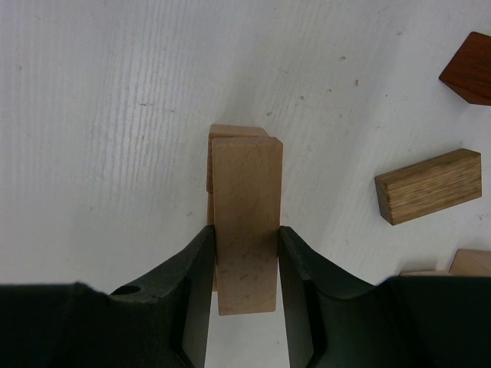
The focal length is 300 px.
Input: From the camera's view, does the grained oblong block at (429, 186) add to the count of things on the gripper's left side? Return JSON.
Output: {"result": "no"}
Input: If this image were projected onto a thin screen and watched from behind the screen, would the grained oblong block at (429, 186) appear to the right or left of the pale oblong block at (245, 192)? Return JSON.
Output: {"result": "left"}
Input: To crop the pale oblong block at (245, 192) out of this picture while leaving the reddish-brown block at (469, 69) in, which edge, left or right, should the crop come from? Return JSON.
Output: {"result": "left"}
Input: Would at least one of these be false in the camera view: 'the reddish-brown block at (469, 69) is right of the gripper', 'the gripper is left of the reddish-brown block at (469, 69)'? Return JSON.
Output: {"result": "no"}
